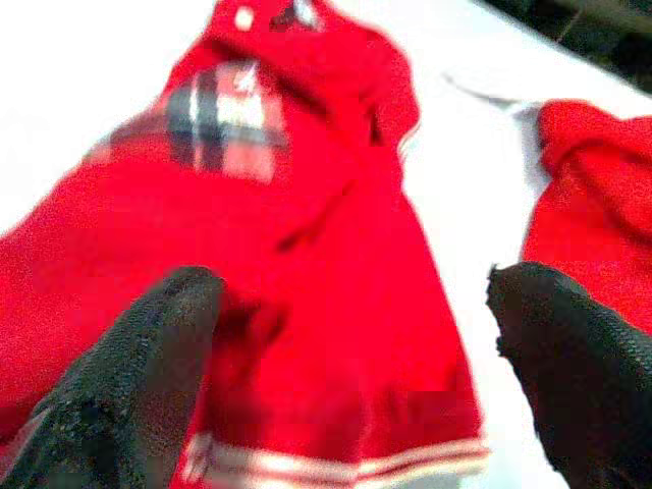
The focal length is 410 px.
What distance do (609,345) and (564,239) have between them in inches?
8.84

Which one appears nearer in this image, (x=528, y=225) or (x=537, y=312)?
(x=537, y=312)

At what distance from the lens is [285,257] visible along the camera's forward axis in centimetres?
15.2

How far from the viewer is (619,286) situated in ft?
0.759

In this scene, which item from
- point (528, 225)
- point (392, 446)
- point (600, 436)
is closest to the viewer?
point (600, 436)

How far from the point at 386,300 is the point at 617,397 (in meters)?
0.107

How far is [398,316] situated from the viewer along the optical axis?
0.546 ft

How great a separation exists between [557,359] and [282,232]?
0.328 ft

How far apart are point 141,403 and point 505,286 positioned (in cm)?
7.9

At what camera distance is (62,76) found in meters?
0.243

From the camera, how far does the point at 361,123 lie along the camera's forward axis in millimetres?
233

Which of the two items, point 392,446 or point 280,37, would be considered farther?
point 280,37

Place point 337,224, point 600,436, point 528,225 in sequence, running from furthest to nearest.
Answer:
point 528,225
point 337,224
point 600,436

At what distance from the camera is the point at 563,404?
74mm

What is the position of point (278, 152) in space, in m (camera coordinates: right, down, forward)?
(-0.019, -0.041, 0.185)

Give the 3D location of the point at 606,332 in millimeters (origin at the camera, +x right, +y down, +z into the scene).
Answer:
(49, 15, 69)

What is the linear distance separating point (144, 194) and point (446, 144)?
0.246 m

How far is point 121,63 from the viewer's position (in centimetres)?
26.5

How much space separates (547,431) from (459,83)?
374 mm

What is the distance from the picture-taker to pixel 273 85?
0.712 ft

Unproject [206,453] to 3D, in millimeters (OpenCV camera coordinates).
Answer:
(-32, 60, 117)

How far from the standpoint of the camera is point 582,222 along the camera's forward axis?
10.70 inches

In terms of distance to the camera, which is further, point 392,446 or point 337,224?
point 337,224
